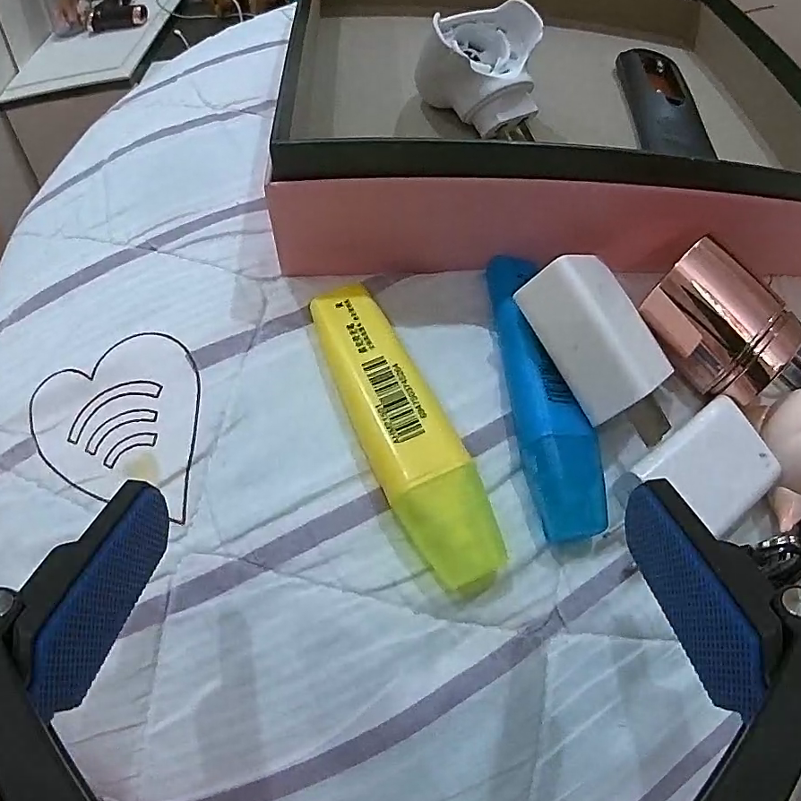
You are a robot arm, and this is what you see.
Planning a pinch grasp on the yellow highlighter at pixel (422,465): how wide is it? Use cm. About 2.5 centimetres
The box at pixel (383,182) and the yellow highlighter at pixel (422,465): distance? Use cm. About 8.6 centimetres
How far does the camera sit from the box at pixel (383,182)? Use cm. About 16.8 centimetres
